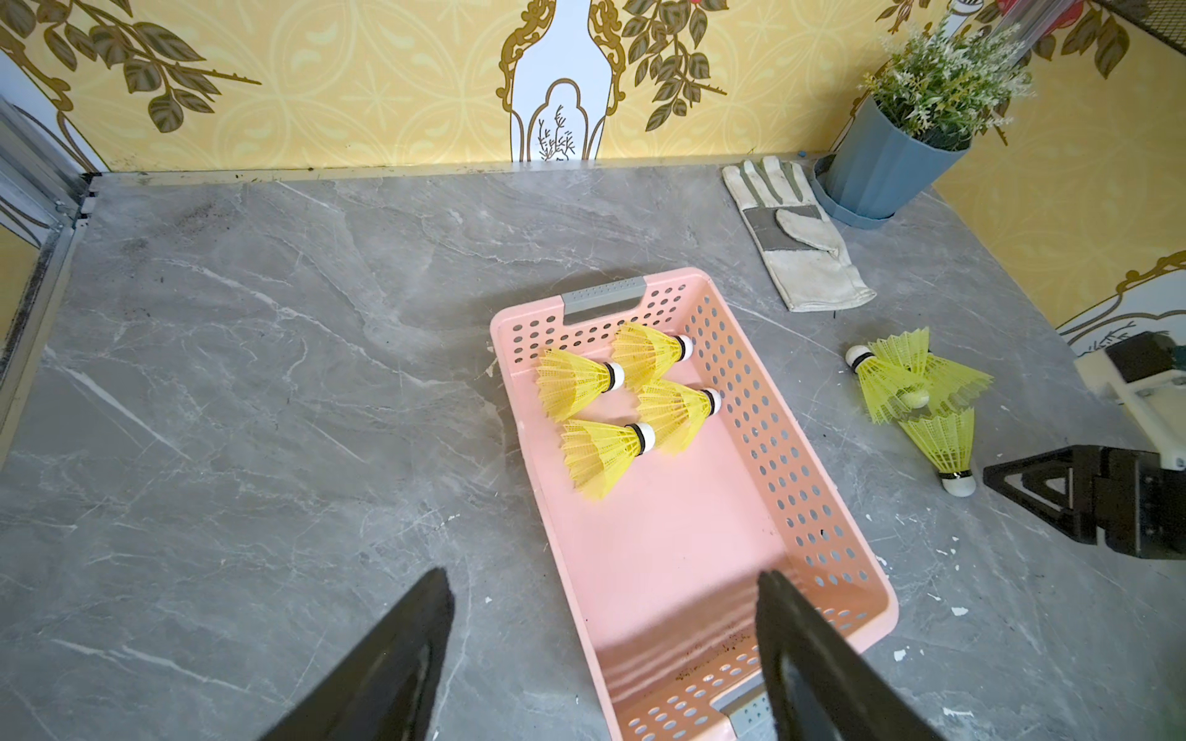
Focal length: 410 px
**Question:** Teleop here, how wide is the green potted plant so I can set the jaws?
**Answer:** 142 mm

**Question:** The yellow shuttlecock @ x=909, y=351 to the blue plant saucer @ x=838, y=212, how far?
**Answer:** 238 mm

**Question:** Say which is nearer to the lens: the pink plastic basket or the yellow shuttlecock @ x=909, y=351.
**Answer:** the pink plastic basket

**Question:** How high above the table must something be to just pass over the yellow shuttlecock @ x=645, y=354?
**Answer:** 56 mm

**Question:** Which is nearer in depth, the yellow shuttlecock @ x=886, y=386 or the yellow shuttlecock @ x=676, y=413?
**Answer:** the yellow shuttlecock @ x=676, y=413

